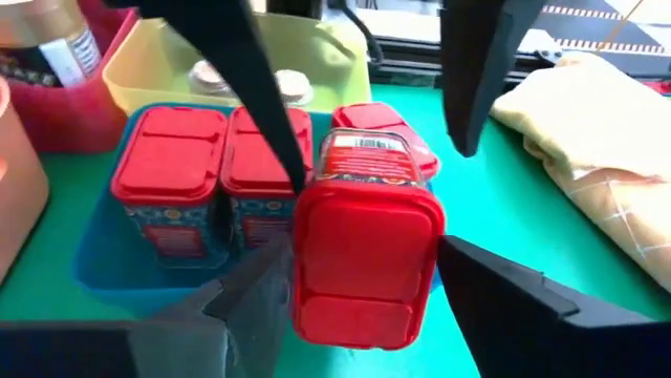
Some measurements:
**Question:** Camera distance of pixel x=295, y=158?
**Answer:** Roughly 11.3 centimeters from the viewpoint.

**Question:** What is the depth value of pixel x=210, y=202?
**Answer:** Somewhere near 16.9 centimeters.

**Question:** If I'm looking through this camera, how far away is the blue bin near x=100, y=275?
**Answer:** About 16.7 centimeters from the camera.

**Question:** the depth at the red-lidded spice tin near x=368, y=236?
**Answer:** I'd estimate 10.6 centimeters.

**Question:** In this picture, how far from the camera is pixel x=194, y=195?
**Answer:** I'd estimate 16.3 centimeters.

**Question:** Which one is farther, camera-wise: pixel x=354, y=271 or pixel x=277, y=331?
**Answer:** Pixel x=354, y=271, I'd say.

